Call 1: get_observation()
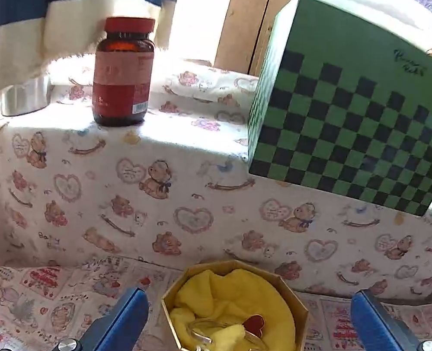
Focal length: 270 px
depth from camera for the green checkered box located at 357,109 16.0 cm
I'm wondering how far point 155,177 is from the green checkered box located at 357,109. 16.9 cm
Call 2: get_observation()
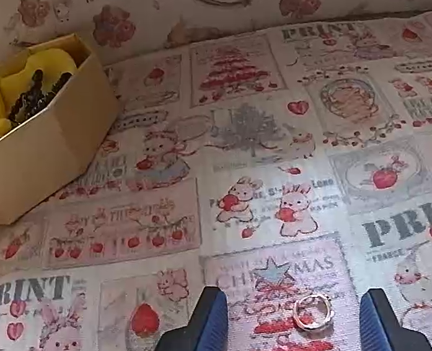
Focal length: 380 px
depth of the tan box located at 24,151 16.3 cm
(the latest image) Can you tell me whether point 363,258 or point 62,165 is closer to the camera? point 363,258
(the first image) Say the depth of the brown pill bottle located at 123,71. 21.1 cm
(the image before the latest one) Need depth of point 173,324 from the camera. 18.1 cm
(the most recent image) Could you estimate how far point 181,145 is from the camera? 18.8 cm
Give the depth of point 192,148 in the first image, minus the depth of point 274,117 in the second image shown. 3.0 cm
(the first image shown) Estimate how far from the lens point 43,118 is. 24.0 cm
